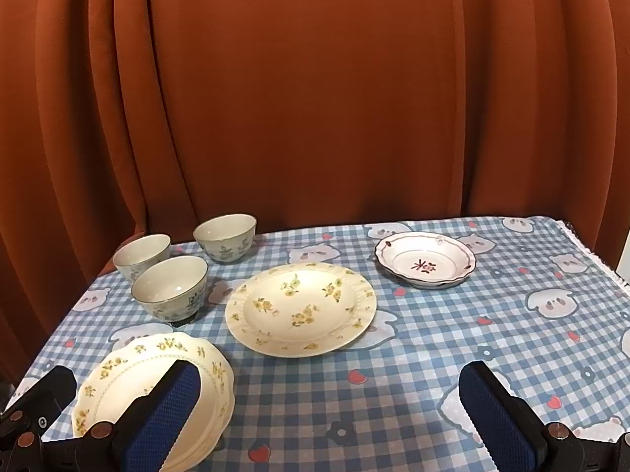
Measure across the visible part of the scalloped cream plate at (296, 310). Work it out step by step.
Actual span ≈ 19.8 cm
Edge pixels: (225, 317), (376, 302)
Apparent span = √((376 − 225)² + (317 − 302)²) = 152 px
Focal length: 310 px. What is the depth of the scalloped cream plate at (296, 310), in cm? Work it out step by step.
Depth = focal length × actual span / apparent span = 310 × 19.8 / 152 = 40.4 cm
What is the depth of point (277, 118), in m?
0.54
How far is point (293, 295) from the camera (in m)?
0.47
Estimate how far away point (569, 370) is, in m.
0.30
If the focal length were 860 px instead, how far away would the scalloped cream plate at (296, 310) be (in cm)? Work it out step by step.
Depth = focal length × actual span / apparent span = 860 × 19.8 / 152 = 112.0 cm
